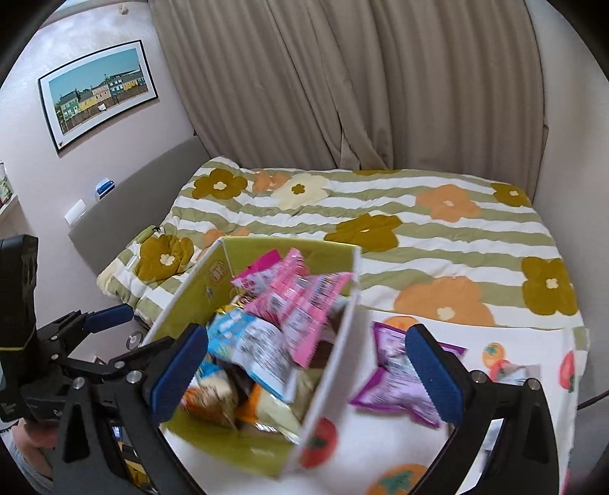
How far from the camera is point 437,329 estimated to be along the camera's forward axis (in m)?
0.32

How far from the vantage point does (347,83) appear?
2.904 feet

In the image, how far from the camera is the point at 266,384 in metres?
0.23

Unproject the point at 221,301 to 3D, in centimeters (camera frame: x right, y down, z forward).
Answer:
(-15.5, 7.6, 41.0)

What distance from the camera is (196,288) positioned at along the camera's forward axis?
1.170ft

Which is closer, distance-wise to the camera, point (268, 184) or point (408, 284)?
point (408, 284)

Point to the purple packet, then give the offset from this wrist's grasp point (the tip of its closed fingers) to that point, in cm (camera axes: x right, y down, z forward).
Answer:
[399,374], offset (10.7, 9.4, 10.0)

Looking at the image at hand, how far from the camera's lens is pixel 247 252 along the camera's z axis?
402 millimetres

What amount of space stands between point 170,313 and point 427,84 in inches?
51.08

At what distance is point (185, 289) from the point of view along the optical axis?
0.34m

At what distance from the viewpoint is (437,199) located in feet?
2.77

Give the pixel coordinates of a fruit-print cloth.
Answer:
[524, 353]

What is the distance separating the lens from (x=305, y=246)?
0.36 metres

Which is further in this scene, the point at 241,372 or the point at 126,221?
the point at 126,221

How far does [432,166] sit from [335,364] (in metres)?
1.24

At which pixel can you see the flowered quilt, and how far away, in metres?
(437, 235), 0.720 metres

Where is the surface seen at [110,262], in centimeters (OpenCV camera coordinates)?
(-97.6, 1.2, 87.1)

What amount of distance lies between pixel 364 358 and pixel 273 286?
17.9 cm

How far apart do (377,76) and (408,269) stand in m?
0.94

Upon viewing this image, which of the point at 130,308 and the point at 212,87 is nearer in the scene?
the point at 130,308
